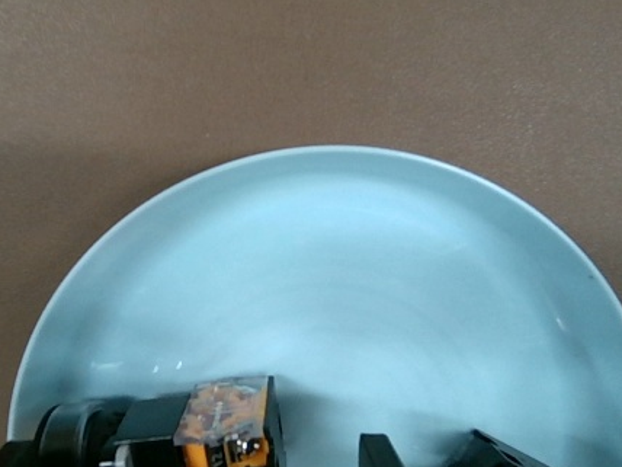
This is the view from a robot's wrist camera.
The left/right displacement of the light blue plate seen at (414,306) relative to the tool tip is 65 millimeters right.
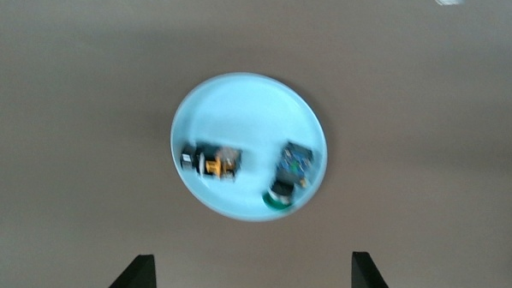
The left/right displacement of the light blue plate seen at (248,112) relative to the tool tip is 23 millimeters left.
